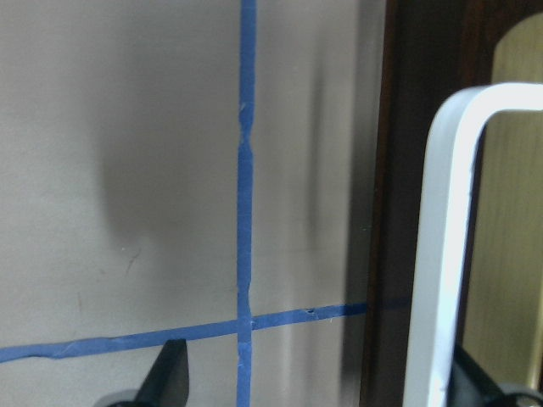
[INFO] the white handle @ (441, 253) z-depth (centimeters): 14.5
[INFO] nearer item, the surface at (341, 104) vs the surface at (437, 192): surface at (437, 192)
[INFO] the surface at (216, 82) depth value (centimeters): 23.8
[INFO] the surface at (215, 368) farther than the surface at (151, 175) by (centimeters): 3.6
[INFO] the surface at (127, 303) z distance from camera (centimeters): 24.4
